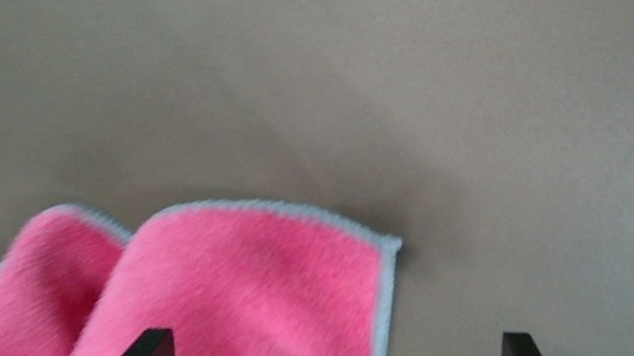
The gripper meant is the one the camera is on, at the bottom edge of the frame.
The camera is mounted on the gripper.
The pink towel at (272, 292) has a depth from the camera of 0.192 metres.
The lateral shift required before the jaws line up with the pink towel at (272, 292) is 0.026 metres left.
